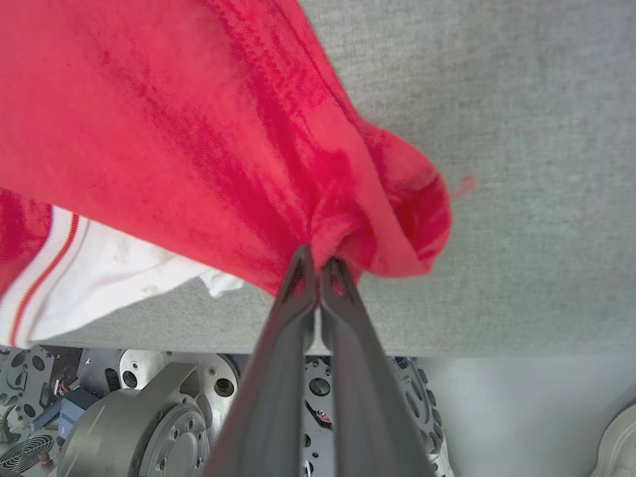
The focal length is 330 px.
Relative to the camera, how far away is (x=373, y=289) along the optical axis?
0.139 metres

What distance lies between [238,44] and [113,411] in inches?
16.58

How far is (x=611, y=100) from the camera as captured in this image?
102 millimetres

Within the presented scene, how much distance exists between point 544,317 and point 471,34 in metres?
0.110

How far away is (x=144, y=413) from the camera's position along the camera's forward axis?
364 mm

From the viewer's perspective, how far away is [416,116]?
0.112 metres

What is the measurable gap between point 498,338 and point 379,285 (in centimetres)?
5.4

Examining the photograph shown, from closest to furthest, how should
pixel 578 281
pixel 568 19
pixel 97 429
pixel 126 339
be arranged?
pixel 568 19 → pixel 578 281 → pixel 126 339 → pixel 97 429

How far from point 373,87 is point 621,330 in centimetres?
14.0

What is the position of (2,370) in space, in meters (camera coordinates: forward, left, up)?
(0.477, 0.493, -0.206)

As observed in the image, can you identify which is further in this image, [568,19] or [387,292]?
[387,292]

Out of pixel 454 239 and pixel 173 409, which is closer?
pixel 454 239

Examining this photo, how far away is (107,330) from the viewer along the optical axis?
0.183m

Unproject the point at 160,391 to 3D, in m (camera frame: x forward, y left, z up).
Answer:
(0.396, 0.196, -0.191)

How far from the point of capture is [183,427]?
388 millimetres

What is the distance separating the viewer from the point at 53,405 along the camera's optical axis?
0.499 meters

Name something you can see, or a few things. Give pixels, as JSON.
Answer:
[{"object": "garment", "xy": [155, 119]}]

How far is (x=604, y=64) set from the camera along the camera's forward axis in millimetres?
99
